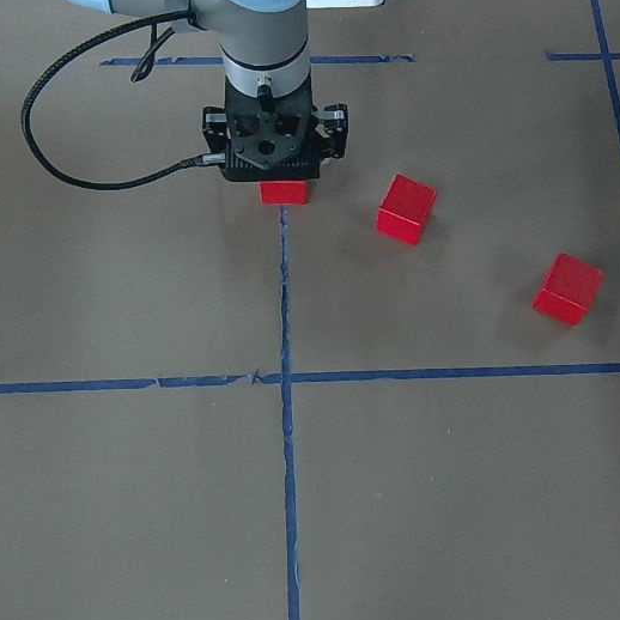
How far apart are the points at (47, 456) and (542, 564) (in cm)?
48.0
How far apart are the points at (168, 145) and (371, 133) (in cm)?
23.4
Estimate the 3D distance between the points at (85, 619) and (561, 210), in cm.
63.9
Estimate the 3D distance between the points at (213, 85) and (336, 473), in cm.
47.5
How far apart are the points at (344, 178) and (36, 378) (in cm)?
38.9
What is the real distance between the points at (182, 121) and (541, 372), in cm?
49.2
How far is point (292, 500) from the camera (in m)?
0.785
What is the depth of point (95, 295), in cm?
86.3
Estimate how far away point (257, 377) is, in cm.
83.5
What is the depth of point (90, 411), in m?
0.811
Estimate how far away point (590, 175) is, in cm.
95.4
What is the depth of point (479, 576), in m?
0.763
